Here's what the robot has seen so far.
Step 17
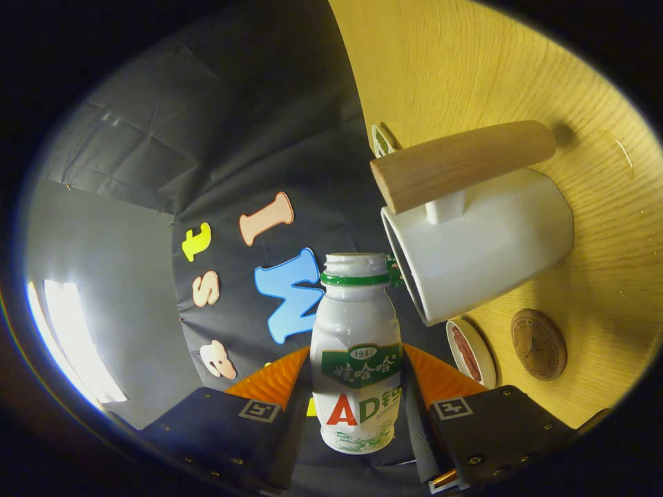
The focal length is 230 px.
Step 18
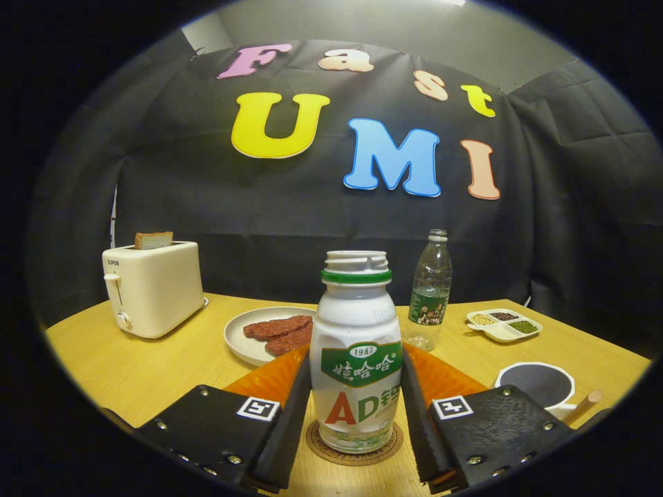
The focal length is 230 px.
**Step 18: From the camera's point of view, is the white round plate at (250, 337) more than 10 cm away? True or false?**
True.

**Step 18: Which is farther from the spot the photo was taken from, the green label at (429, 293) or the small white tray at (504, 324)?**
The small white tray.

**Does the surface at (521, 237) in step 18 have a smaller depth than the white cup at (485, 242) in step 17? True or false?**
False.

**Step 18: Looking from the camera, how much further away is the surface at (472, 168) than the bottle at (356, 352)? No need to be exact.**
66 cm.

